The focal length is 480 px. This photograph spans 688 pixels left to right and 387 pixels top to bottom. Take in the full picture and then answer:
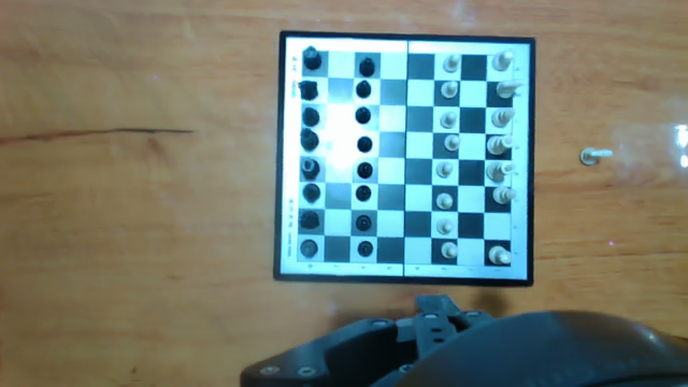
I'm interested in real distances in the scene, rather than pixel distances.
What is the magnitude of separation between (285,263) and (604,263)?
0.280 m

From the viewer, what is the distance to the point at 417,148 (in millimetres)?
416

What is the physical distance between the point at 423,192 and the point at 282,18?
0.650 ft

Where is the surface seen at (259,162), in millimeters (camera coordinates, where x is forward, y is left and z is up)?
(429, 80, 29)

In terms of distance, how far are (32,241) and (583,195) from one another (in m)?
0.483

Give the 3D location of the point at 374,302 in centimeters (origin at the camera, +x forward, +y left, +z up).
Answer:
(42.5, -2.1, -9.4)

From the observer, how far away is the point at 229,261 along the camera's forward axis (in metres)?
0.425

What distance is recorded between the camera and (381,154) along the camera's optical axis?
41.6 centimetres

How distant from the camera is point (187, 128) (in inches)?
16.88

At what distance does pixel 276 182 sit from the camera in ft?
1.361

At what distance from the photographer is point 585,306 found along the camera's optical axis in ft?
1.411

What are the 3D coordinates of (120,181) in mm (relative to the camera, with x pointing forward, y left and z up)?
(426, 201, 13)

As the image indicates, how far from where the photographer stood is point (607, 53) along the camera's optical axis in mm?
437

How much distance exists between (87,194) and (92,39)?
0.447 feet

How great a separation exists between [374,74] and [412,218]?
128 millimetres

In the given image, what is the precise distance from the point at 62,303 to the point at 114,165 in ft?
0.417

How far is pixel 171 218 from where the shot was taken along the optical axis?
1.397ft

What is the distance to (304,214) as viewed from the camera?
41.1cm
